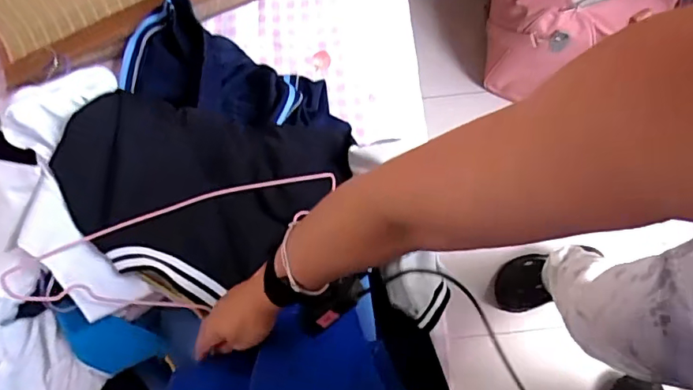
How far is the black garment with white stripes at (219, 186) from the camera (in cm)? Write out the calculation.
Opposite edges: (52, 177), (350, 177)
Physical span: about 39.5 cm
Span in the image = 350 - 52 = 298 px
Focal length: about 500 px
Distance = focal length * physical span / span in the image = 500 * 39.5 / 298 = 66.3 cm
